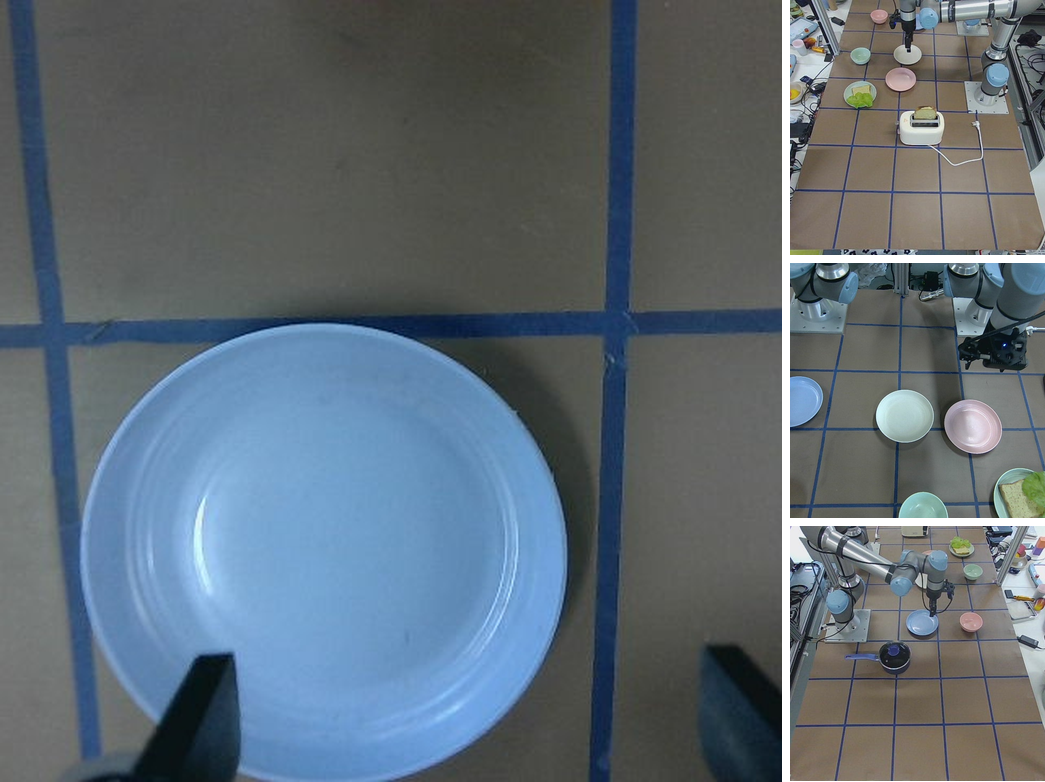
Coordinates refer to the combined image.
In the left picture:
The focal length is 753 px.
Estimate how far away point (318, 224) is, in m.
0.310
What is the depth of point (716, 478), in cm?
32.5
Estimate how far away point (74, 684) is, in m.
0.346
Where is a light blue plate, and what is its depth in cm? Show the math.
Position in the image: (324, 548)
Edge pixels: (80, 552), (566, 552)
Span in pixels = 566 - 80 = 486 px
Actual span ≈ 20.1 cm
Distance from the camera = focal length × actual span / span in pixels = 753 × 20.1 / 486 = 31.1 cm
